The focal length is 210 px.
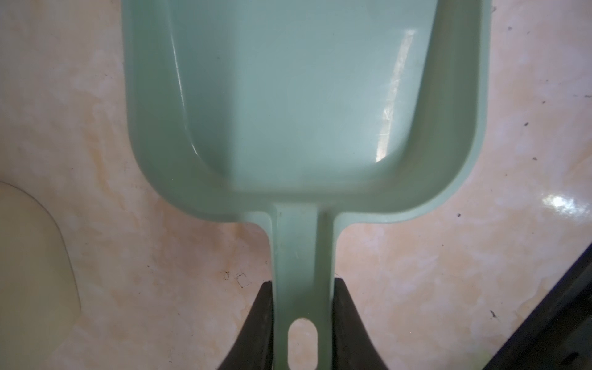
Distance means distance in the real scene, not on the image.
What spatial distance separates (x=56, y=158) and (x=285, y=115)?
18.8 centimetres

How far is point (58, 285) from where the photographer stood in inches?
7.57

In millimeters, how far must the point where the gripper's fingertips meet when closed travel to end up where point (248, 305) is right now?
124

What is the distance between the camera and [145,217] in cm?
16.9

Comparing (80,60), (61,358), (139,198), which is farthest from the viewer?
(61,358)

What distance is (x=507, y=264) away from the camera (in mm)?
146

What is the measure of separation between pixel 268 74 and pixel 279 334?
101 millimetres

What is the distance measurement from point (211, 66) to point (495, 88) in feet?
0.484

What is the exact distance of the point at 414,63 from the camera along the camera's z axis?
100mm

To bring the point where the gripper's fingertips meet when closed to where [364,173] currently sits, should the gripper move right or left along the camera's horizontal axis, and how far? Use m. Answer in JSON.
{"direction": "right", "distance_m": 0.035}

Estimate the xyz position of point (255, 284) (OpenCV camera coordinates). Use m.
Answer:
(-0.038, 0.089, 0.181)

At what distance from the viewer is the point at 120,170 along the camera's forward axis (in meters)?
0.155

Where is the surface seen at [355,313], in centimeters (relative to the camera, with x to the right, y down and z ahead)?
(1.8, 4.0, 6.5)

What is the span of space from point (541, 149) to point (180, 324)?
0.321 metres

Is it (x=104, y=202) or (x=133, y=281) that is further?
(x=133, y=281)

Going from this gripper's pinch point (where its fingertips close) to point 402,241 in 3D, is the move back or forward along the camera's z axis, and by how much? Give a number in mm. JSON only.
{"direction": "forward", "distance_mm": 55}

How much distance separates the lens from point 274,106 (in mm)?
105

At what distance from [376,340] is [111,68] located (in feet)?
0.932

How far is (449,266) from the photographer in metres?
0.152

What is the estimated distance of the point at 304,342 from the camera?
0.072 m

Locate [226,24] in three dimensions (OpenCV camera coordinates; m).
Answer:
(-0.034, -0.067, 0.097)

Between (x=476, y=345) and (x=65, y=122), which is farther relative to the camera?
(x=476, y=345)

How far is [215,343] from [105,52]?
25.6cm

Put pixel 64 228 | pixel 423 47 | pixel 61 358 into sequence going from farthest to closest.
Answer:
pixel 61 358
pixel 64 228
pixel 423 47

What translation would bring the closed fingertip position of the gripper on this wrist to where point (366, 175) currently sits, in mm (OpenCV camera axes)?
(36, -51, 14)

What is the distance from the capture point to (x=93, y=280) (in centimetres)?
20.5

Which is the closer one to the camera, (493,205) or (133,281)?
(493,205)
